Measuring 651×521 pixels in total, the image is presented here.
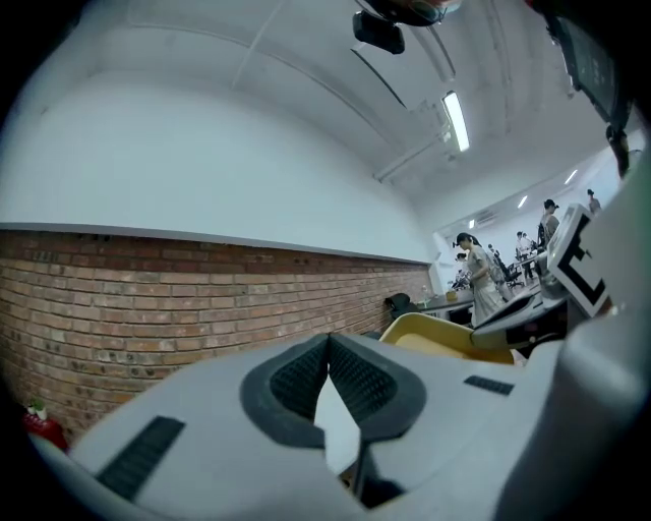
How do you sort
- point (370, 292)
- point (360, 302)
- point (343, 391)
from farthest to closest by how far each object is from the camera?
1. point (370, 292)
2. point (360, 302)
3. point (343, 391)

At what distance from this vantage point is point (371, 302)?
4.352 ft

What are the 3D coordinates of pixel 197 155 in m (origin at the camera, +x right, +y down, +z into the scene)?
(-0.688, -0.558, 0.581)

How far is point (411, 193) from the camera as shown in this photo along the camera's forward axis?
313.8 centimetres

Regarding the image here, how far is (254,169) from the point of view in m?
0.804

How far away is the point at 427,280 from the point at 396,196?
5.681 ft

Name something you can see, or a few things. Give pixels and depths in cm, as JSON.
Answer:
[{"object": "container", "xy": [444, 333], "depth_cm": 17.2}]

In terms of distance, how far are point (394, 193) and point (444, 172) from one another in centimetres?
151.2

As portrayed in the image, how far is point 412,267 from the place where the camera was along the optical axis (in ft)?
7.585

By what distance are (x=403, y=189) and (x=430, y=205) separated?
2.517ft

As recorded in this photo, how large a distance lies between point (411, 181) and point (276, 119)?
2.804 meters

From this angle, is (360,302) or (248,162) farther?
(360,302)

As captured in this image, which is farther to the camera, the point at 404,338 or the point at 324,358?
the point at 404,338

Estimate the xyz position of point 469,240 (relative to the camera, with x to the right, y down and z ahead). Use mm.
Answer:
(2105, -277, 1774)

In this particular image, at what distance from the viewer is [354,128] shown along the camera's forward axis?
64.63 inches

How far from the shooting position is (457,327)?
0.159 metres

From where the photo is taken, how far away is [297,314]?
0.851 meters

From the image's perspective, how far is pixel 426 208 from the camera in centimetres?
307.8
